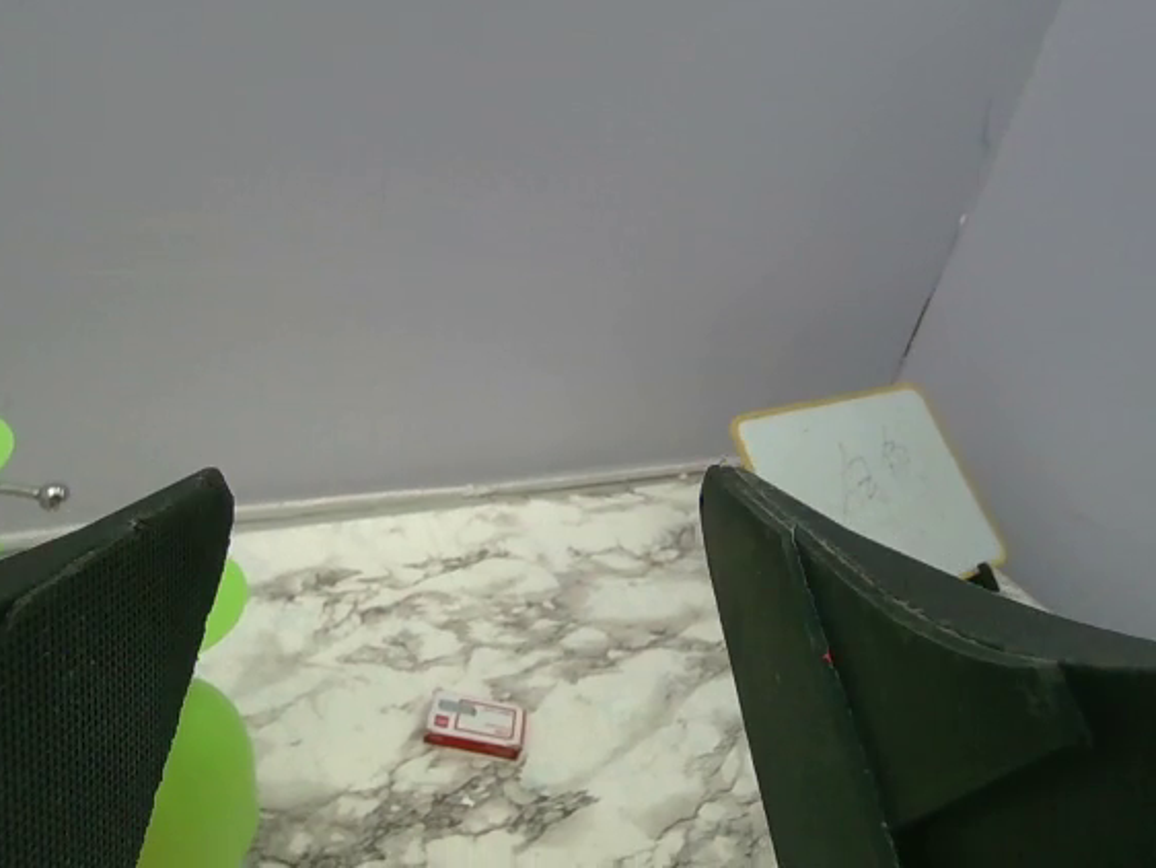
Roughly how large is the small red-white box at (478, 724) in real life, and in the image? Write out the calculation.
Actual size ≈ 7.0 cm
Edges: (429, 715), (524, 734)
Size in pixels = √((524 − 429)² + (734 − 715)²) = 97 px
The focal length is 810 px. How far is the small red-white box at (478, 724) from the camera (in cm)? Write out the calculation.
Depth = focal length × actual size / size in pixels = 810 × 7.0 / 97 = 58.5 cm
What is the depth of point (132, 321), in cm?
65.0
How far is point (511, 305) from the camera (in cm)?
76.8
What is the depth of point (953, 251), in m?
0.941
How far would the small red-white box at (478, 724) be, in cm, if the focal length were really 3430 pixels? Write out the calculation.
Depth = focal length × actual size / size in pixels = 3430 × 7.0 / 97 = 247.5 cm
